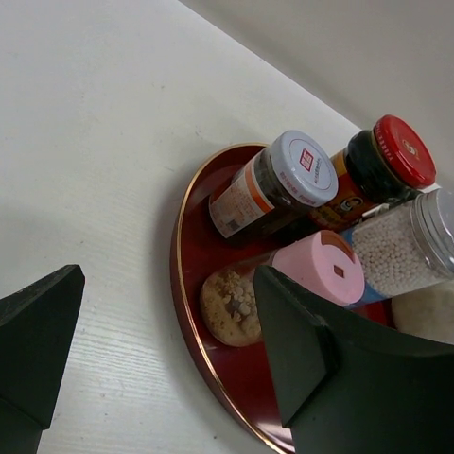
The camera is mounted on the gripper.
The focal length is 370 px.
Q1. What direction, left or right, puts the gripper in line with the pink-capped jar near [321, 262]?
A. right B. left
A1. A

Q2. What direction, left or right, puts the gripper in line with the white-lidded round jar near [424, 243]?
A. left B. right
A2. B

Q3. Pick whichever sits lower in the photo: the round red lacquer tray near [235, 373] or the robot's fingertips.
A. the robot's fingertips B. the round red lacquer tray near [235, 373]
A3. B

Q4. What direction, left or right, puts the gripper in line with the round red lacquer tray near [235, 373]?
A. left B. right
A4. B

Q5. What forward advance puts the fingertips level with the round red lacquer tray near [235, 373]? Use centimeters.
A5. 1.2 cm

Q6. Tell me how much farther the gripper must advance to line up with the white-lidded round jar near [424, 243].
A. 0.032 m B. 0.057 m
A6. B

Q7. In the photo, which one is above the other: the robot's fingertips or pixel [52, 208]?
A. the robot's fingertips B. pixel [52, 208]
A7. B

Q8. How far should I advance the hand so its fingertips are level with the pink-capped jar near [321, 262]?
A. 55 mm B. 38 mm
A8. B

